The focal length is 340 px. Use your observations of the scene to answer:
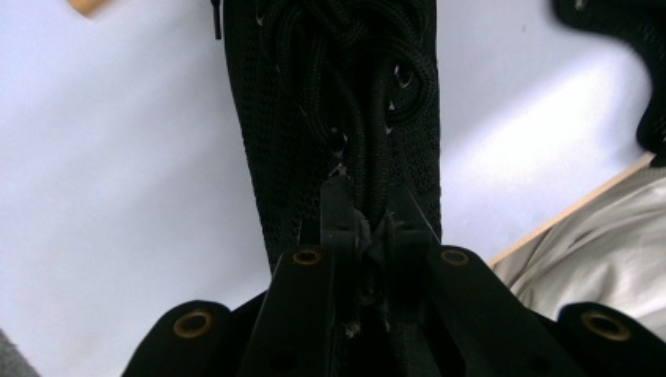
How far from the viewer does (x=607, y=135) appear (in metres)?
0.210

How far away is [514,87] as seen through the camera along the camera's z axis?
0.203 metres

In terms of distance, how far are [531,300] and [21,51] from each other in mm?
334

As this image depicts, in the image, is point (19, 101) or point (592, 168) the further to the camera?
point (592, 168)

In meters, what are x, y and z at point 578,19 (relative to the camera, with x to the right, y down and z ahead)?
(0.142, -0.098, 0.196)

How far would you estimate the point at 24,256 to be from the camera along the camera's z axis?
203 mm

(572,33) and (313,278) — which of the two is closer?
(313,278)

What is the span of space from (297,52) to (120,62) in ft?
0.430

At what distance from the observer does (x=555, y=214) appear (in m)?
0.216

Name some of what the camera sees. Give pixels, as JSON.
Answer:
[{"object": "black round laces", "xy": [369, 87]}]

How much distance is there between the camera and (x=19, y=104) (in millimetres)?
191

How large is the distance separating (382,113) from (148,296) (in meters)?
0.187

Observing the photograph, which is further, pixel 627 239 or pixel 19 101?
pixel 627 239

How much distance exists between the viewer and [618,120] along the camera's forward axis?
0.209 metres

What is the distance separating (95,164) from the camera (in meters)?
0.198

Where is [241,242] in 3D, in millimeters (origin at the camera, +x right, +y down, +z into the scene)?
(-56, 33, 209)

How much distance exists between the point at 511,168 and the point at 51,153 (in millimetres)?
274

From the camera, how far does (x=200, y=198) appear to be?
204 millimetres
